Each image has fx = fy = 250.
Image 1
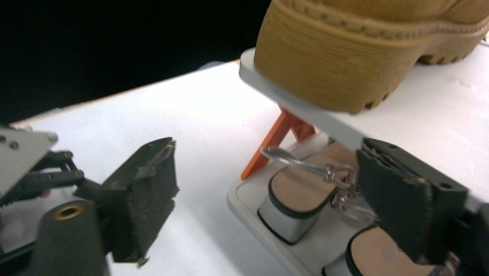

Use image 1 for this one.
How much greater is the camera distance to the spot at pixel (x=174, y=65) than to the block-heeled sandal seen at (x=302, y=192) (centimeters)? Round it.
101 cm

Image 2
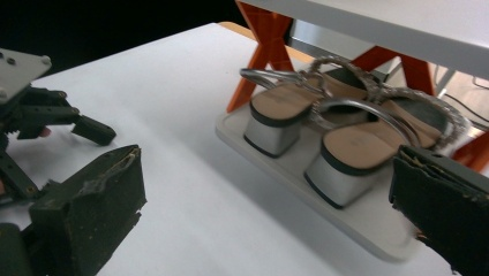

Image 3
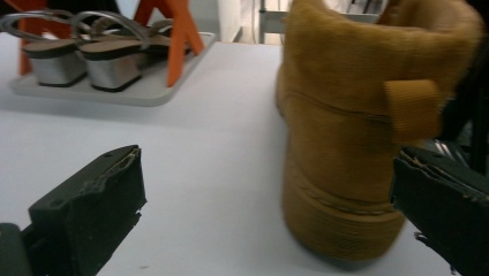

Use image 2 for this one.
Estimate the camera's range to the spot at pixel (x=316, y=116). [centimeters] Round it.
27 cm

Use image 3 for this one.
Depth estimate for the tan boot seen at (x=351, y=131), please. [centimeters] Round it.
13 cm

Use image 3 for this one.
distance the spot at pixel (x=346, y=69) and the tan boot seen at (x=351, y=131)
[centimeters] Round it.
3 cm

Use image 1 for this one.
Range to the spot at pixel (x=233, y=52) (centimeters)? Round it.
148 cm

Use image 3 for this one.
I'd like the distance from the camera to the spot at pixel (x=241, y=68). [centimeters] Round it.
40 cm

